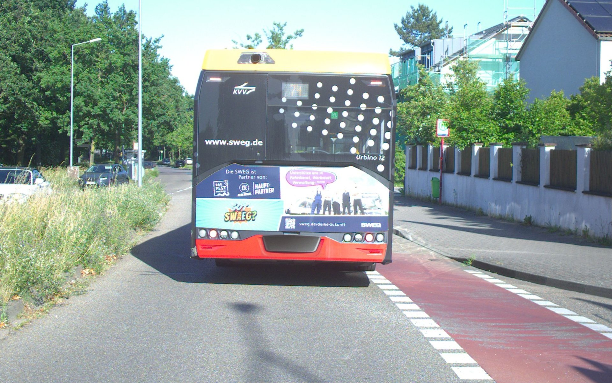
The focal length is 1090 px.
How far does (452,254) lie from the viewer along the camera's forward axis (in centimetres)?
2122

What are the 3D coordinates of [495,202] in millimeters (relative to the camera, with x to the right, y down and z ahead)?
(5750, 456, 32862)

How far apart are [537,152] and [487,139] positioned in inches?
234

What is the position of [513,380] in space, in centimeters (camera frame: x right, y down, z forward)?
(160, 146, 835)

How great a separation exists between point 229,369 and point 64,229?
611cm

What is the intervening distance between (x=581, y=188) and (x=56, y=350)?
17.6 m

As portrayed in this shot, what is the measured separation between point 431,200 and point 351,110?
2900 cm

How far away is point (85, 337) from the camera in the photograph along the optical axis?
996 centimetres

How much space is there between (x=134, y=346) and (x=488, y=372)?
3.09 m

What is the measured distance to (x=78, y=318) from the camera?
440 inches

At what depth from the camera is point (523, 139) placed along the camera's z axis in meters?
34.4

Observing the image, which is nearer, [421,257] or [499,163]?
[421,257]

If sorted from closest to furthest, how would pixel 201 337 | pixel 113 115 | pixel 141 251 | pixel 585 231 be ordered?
pixel 201 337, pixel 141 251, pixel 585 231, pixel 113 115

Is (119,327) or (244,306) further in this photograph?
(244,306)

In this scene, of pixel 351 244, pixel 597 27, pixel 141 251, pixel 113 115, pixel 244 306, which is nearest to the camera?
pixel 244 306

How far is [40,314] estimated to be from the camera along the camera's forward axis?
11130mm

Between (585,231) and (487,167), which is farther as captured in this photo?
(487,167)

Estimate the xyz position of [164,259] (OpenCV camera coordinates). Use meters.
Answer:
(-2.29, 1.16, 17.96)

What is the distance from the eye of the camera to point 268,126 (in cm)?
1324

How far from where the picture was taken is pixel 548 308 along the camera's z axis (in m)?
13.0

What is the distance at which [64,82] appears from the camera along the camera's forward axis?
70.7 m

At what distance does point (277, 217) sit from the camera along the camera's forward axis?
13261 mm

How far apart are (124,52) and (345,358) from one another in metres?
61.9
